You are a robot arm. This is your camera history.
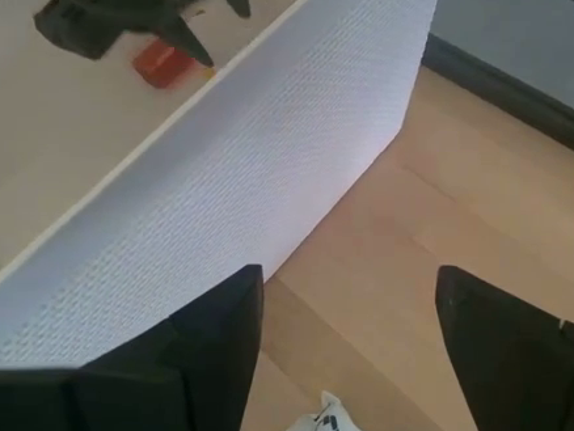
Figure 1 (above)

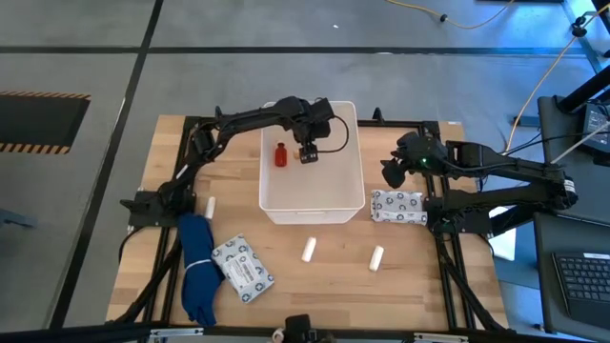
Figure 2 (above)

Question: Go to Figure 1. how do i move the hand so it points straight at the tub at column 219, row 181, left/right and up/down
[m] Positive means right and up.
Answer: (-0.050, 0.007)

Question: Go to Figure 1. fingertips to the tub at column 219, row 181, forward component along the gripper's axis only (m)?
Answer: 0.083

